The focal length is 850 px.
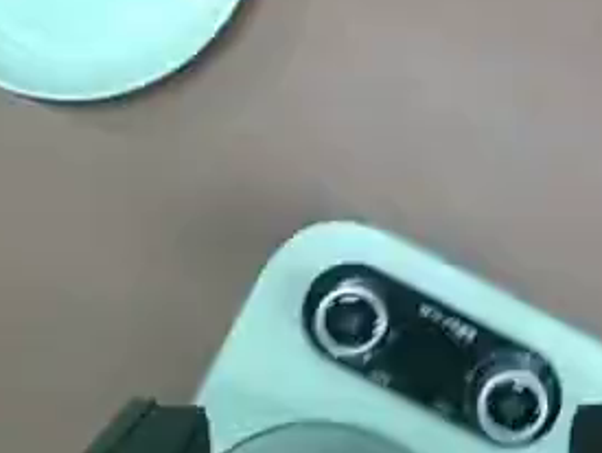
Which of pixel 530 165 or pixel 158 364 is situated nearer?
pixel 530 165

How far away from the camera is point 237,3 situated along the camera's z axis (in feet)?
1.495

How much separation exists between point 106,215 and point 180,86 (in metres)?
0.083

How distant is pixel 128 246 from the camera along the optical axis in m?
0.494

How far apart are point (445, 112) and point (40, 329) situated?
0.254 meters

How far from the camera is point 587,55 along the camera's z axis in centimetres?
44.6

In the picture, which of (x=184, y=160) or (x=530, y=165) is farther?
(x=184, y=160)

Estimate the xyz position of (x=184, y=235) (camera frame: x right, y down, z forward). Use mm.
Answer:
(-62, 4, 489)

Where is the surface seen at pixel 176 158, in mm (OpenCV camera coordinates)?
(-67, -39, 487)

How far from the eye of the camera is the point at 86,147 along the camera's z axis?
0.495 m

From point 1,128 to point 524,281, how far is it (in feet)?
0.995

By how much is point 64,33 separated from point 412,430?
28.6 cm

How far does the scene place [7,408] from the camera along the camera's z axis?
51.0 cm

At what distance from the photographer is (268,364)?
0.428m

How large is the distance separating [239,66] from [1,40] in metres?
0.131

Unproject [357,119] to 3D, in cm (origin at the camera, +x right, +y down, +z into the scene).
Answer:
(3.2, -6.0, 46.9)

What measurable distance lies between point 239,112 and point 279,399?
15.8 centimetres

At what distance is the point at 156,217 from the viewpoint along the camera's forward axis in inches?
19.33

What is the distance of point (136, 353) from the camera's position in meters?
0.497

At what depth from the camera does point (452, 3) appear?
0.457m
